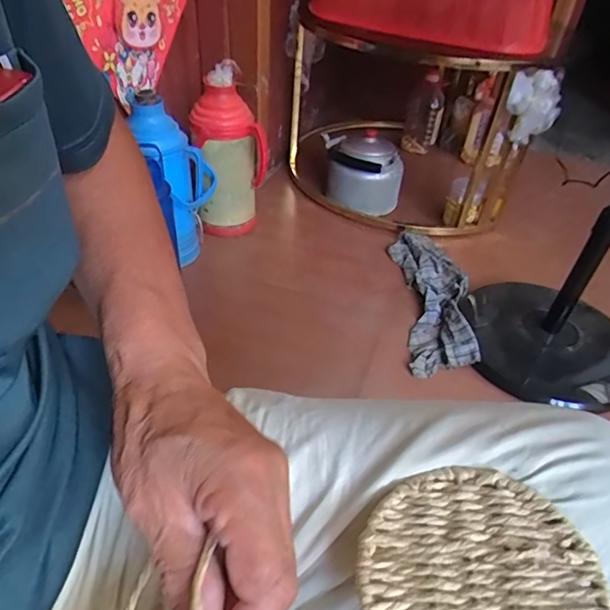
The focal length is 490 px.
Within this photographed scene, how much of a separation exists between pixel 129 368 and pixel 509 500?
213mm

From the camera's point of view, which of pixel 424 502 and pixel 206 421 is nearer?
pixel 206 421

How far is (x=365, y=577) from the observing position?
23.9 centimetres

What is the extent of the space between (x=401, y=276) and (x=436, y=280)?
0.084 meters

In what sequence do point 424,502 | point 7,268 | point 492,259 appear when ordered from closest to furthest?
point 7,268
point 424,502
point 492,259

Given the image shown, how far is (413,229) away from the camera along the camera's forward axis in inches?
55.81

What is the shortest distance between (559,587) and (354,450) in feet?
0.387

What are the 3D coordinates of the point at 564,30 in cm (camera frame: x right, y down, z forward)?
(69.2, -73.2, 131.7)

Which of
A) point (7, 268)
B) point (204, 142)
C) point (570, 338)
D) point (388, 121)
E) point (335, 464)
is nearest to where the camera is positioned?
point (7, 268)

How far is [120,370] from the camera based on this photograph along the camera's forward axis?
0.264m

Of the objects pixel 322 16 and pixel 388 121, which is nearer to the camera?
pixel 322 16

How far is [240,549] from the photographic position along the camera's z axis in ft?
0.649

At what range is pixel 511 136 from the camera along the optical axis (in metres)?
1.194

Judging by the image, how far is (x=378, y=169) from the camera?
51.64 inches

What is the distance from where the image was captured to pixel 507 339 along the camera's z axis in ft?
3.452

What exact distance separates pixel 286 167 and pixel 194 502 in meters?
1.427

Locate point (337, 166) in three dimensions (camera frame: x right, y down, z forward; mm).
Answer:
(90, -379, 1352)

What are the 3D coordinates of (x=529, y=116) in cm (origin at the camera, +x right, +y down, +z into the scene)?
(51.4, -43.2, 113.3)

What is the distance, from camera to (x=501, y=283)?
1.196m

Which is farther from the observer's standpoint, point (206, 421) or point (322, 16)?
point (322, 16)

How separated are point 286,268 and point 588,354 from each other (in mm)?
726

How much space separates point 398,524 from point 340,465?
0.157 ft

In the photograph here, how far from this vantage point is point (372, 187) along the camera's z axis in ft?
4.524
